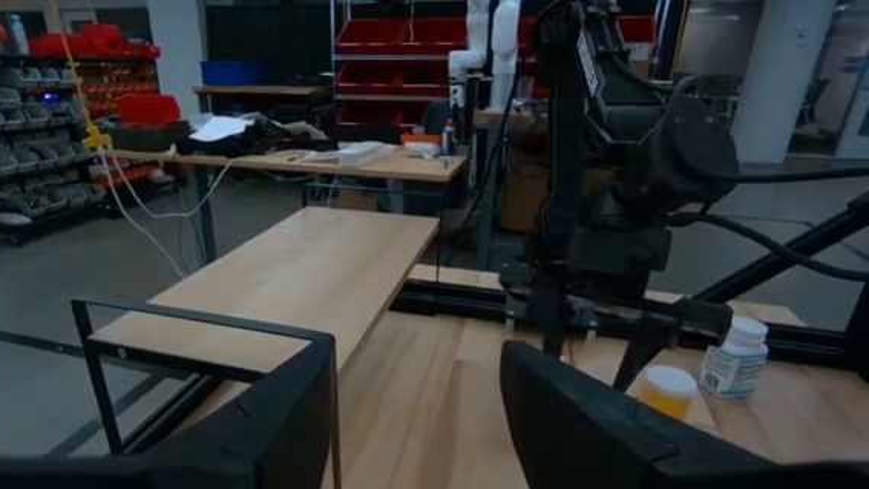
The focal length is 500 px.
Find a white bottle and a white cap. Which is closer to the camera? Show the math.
White bottle: at (734, 361), depth ≈ 53.0 cm
White cap: at (665, 377), depth ≈ 46.9 cm
Compare the depths: 46.9 < 53.0
Answer: white cap
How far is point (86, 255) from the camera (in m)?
3.478
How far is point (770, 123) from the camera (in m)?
4.587
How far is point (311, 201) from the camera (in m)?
3.221
